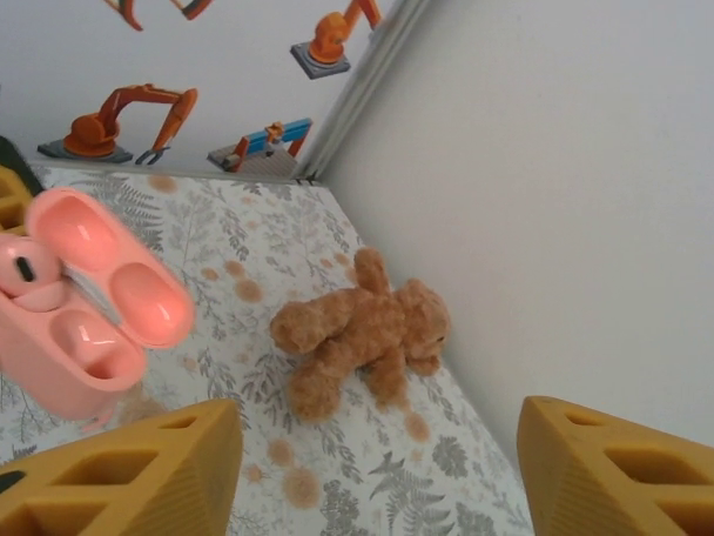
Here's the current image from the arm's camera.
(1) Measuring x from the photo's centre, increasing to the right, is the lid's horizontal error positive or negative?
Solution: Negative
(2) Is a left pan the correct fix for the lid being off-centre?
Solution: Yes
